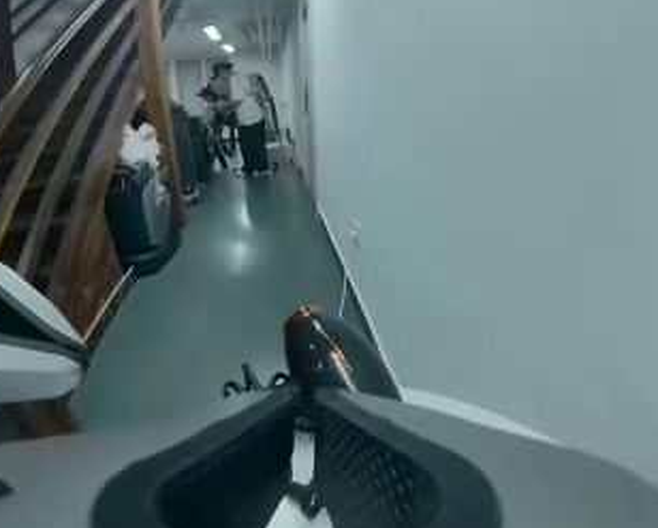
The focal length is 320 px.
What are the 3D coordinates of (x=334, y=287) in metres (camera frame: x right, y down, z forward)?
(0.031, 0.136, 1.853)

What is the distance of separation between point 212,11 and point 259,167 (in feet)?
7.226

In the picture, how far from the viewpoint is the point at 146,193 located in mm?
1806

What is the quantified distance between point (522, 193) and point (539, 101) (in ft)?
0.457

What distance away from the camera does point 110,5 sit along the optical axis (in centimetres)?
139.3

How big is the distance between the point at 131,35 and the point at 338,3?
141.4cm

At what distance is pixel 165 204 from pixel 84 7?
1.341m

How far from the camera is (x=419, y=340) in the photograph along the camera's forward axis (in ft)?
2.946

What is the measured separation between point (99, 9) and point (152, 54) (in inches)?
26.18

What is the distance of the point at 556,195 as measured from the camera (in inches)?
15.17

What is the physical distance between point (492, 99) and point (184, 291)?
1818 millimetres

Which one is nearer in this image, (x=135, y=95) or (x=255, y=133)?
(x=135, y=95)

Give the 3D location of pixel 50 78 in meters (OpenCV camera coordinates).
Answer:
(-1.217, -0.799, 0.987)

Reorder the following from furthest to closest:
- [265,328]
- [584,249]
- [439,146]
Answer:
[265,328], [439,146], [584,249]

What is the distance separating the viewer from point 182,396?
1.217 meters

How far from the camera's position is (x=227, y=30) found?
11.446ft

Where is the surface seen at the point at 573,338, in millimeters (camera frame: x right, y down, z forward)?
(328, 104, 376)

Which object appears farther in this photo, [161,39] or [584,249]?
[161,39]

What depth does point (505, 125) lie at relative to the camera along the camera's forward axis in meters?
0.464

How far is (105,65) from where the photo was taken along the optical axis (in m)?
1.422

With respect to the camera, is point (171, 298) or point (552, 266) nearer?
point (552, 266)

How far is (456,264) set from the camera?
67.7cm

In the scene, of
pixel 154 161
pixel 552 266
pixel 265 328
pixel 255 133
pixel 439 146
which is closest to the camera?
pixel 552 266
